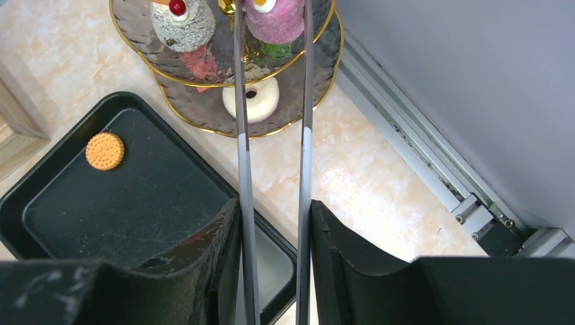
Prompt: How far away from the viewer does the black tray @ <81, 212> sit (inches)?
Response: 14.8

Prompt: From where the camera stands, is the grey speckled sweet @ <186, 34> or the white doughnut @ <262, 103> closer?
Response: grey speckled sweet

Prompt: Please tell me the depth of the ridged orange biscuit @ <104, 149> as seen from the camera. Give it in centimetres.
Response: 37.1

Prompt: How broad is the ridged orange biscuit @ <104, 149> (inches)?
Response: 2.0

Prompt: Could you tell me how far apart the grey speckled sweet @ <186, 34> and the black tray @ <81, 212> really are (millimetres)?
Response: 280

